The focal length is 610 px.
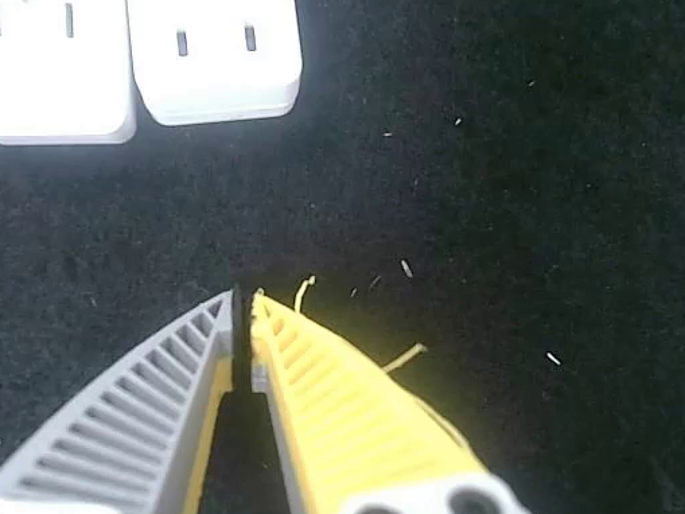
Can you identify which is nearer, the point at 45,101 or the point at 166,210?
the point at 45,101

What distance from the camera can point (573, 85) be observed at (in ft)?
0.475

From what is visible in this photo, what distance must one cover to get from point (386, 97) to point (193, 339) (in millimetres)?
69

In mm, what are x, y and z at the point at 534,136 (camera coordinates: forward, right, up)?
(143, 44, 28)

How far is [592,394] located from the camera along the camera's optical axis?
0.475ft

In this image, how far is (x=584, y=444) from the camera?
14.4 centimetres

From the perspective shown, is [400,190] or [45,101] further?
[400,190]

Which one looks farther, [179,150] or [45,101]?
[179,150]

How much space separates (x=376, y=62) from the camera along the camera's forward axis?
13.7cm

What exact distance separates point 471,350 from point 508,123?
52 mm

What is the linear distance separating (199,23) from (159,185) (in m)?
0.035

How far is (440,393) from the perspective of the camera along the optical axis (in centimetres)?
13.9

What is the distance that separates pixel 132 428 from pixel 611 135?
0.398 ft

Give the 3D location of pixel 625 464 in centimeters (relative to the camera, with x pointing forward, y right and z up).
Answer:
(14.6, 6.3, -4.7)

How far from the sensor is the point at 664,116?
14.8 centimetres

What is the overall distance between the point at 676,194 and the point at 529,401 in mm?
60

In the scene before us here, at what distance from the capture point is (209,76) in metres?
0.114

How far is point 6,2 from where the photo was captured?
109 millimetres

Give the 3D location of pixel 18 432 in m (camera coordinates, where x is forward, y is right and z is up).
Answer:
(0.125, -0.067, -0.036)

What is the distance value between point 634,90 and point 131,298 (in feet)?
0.408

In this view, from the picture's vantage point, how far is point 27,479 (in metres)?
0.078
